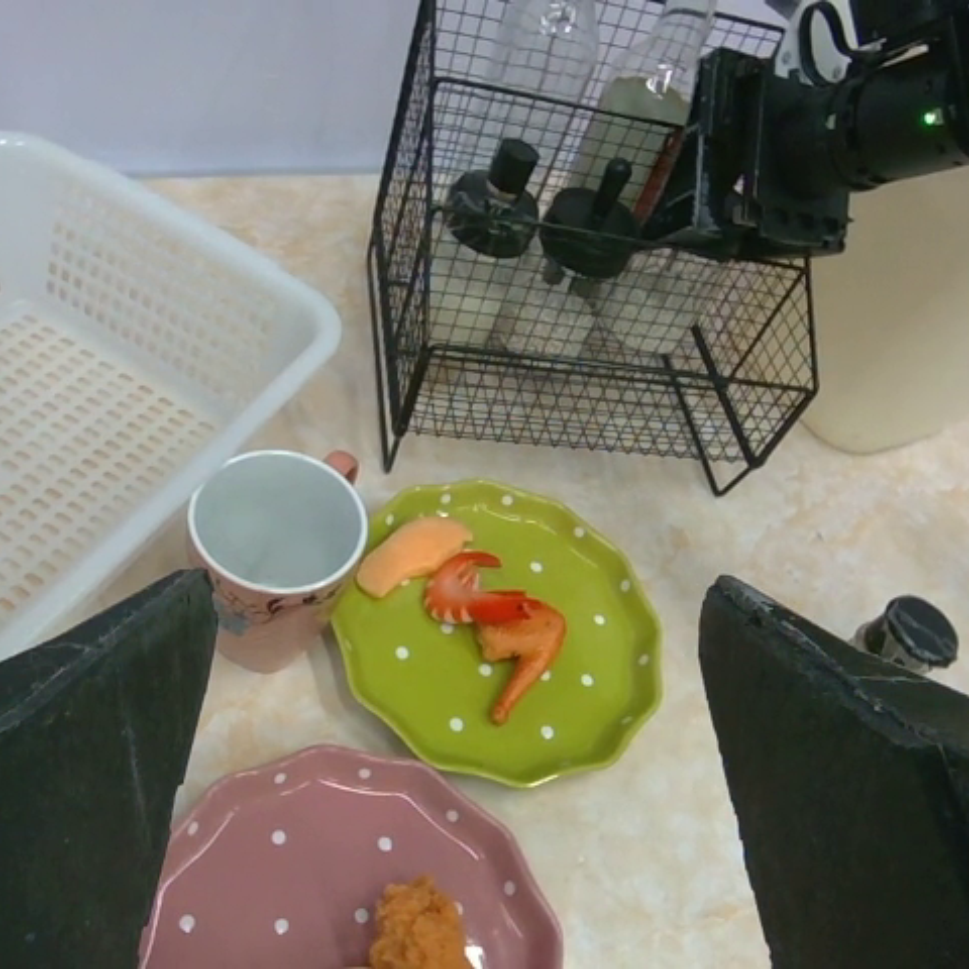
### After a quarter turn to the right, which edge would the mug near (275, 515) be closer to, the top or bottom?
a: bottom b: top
b

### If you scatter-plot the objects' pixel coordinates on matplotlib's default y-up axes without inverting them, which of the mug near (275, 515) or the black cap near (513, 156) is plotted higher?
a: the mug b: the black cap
a

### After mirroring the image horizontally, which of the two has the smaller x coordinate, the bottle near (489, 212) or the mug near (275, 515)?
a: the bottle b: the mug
a

